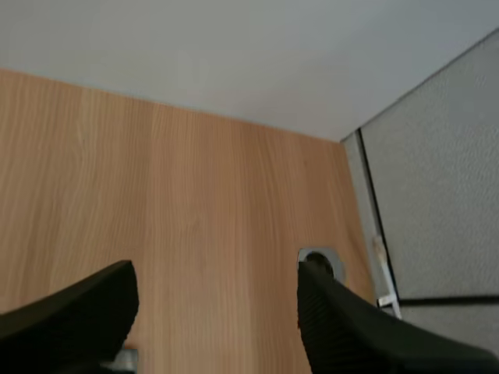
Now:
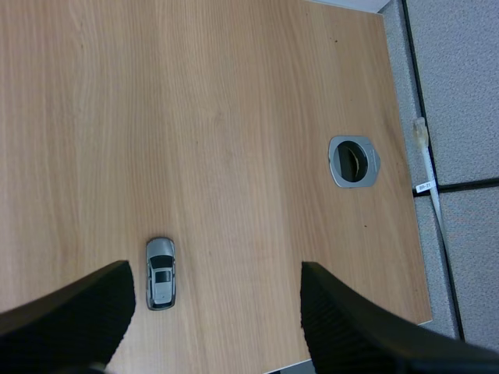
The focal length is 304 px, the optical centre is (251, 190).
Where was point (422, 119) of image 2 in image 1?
[380, 237]
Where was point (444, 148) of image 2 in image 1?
[401, 264]
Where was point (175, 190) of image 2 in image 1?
[147, 296]
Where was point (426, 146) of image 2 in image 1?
[385, 262]
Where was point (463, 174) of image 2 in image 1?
[419, 290]
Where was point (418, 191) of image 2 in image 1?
[381, 304]
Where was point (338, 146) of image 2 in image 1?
[307, 256]
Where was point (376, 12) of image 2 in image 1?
[338, 142]
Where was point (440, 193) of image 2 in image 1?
[401, 307]
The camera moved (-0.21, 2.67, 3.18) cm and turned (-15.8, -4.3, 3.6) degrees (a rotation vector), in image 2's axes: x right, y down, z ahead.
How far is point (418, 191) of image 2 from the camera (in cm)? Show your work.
In image 1: (381, 304)
Lens distortion: small
With the camera's turn undone = (381, 304) rotated by (15.8, 4.3, -3.6) degrees = (405, 209)
Parallax in y = 209 − 191 = 18 px
Pixels from centre = 209 − 190 = 19 px
Depth = (focal length × move down − pixels from centre × move ahead) ÷ parallax = (304 × 2.67 − 19 × 3.18) ÷ 18 = (811.68 − 60.42) ÷ 18 = 751.26 ÷ 18 = 41.7 cm
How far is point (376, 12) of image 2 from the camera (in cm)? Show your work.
In image 1: (338, 142)
Lens distortion: small
With the camera's turn undone = (338, 142) rotated by (15.8, 4.3, -3.6) degrees = (366, 40)
Parallax in y = 40 − 12 = 28 px
Pixels from centre = 40 − 190 = -150 px
Depth = (focal length × move down − pixels from centre × move ahead) ÷ parallax = (304 × 2.67 − (-150) × 3.18) ÷ 28 = (811.68 − (-477)) ÷ 28 = 1288.68 ÷ 28 = 46.0 cm
